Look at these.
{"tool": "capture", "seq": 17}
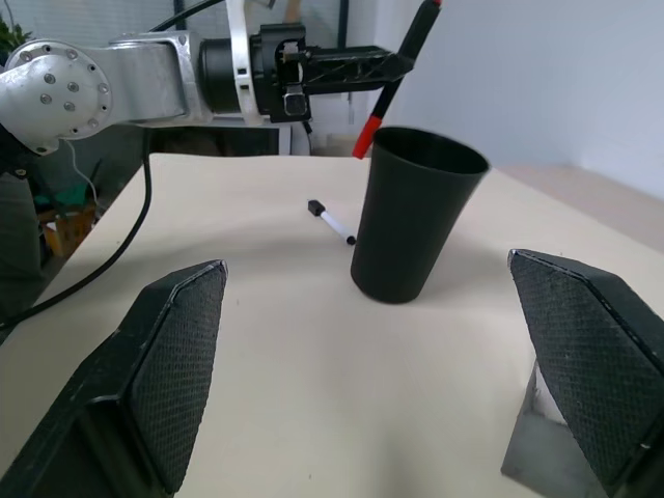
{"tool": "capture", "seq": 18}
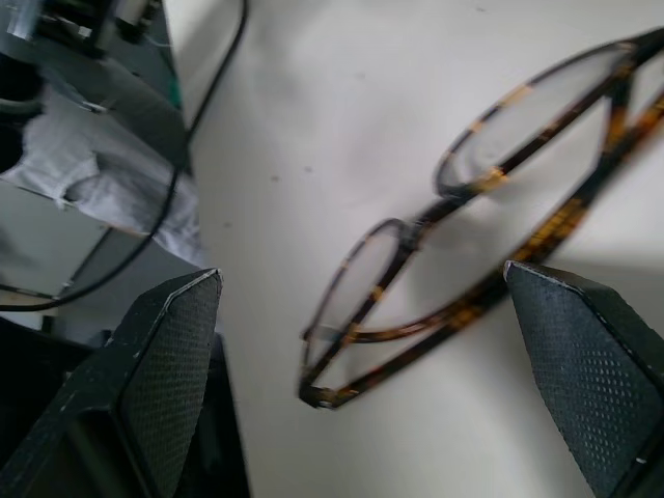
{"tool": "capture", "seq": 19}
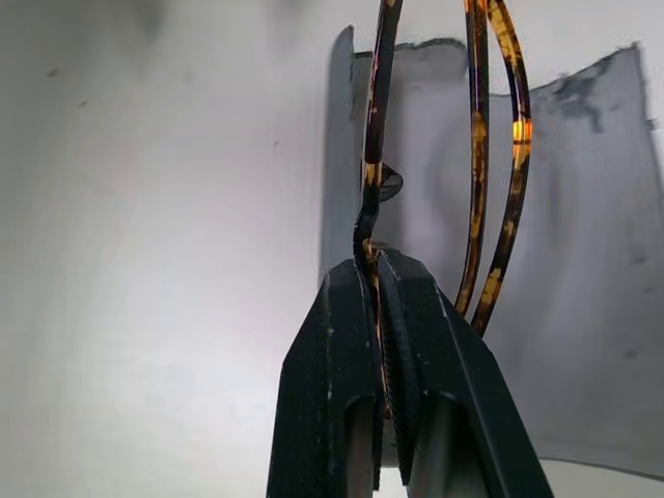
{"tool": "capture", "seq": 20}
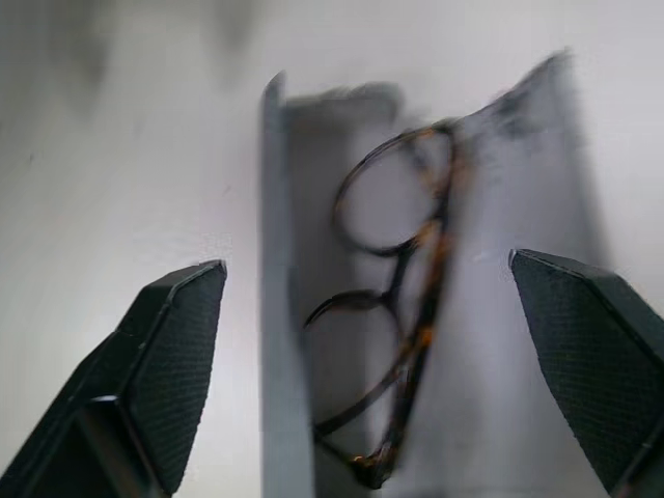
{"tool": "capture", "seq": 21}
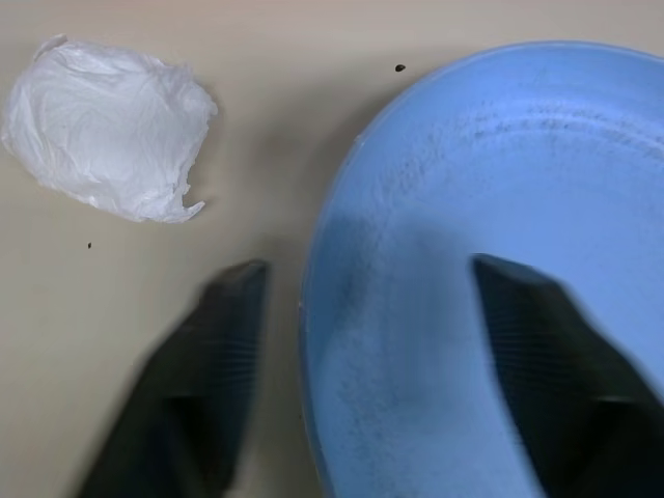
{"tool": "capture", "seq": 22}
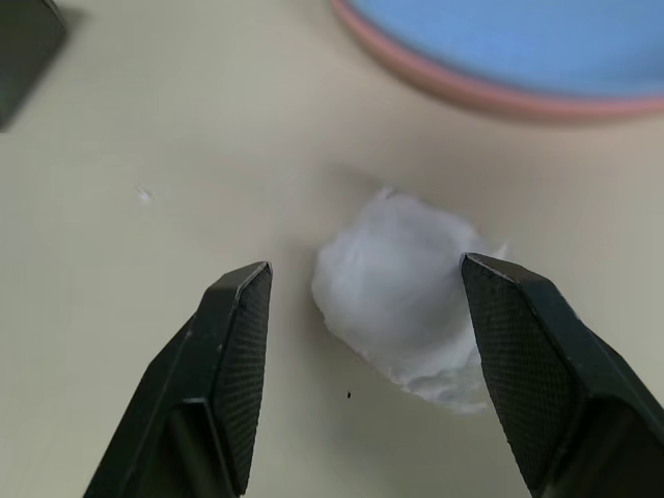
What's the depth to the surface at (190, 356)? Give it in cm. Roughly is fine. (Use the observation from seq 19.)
around 16 cm
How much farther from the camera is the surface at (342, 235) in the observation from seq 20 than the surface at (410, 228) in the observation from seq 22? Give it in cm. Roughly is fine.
7 cm
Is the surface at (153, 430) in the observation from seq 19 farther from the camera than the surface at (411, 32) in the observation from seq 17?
no
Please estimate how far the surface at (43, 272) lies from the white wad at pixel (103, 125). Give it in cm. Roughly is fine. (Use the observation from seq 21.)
around 5 cm
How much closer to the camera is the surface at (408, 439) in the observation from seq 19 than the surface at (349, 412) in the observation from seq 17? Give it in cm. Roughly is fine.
16 cm
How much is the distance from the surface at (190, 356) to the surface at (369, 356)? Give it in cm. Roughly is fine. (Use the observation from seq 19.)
around 12 cm
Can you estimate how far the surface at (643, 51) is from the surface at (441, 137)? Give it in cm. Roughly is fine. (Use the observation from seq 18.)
around 6 cm
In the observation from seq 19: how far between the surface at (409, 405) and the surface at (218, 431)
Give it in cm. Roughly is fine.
around 11 cm
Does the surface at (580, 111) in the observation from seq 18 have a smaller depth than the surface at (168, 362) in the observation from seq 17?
no
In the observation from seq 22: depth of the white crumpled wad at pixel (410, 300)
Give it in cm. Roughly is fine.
around 10 cm
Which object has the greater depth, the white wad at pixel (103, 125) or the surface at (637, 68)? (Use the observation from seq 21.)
the surface at (637, 68)
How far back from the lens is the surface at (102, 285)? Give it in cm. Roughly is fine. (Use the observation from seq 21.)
around 13 cm
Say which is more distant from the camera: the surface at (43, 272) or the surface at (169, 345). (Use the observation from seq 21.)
the surface at (43, 272)
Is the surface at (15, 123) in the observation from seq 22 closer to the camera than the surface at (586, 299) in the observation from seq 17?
no
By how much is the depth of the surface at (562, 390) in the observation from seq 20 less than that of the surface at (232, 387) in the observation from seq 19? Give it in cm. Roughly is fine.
8 cm
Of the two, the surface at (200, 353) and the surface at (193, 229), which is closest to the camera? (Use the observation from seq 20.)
the surface at (200, 353)
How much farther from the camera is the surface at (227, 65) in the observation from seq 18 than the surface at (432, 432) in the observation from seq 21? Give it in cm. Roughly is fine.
18 cm
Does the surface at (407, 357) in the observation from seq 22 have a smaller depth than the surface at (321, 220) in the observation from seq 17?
yes
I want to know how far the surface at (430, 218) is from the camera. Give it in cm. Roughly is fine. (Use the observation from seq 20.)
around 18 cm
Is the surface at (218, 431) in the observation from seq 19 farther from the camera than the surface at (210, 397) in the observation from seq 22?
yes
